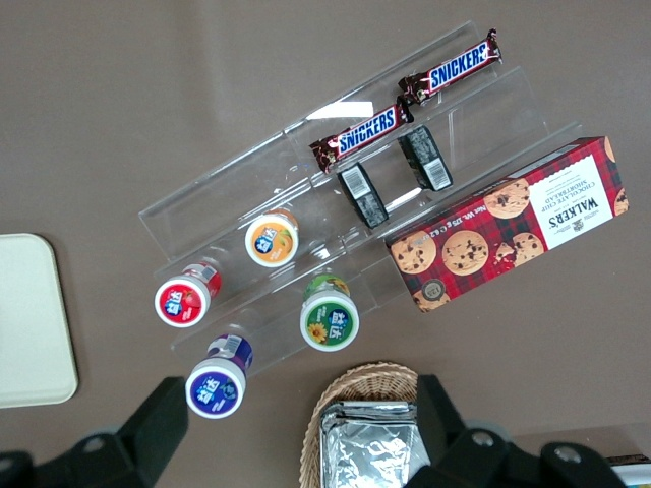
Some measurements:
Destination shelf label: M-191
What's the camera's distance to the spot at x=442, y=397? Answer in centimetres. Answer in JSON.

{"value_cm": 12.2}

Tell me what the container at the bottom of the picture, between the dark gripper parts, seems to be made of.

It seems to be made of woven wicker.

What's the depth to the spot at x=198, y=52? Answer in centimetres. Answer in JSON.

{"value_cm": 54.3}

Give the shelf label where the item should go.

M-191

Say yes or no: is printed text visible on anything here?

Yes, it is.

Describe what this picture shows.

A clear divided organizer sits on a grey-brown surface with candy bars, small black packages and white-capped bottles on and around it, near a red tartan cookie box, a basket with a silver foil packet and a pale flat panel.

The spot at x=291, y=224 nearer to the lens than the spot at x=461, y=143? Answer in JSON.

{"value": true}

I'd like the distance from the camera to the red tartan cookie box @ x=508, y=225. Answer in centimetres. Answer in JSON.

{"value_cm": 41.5}

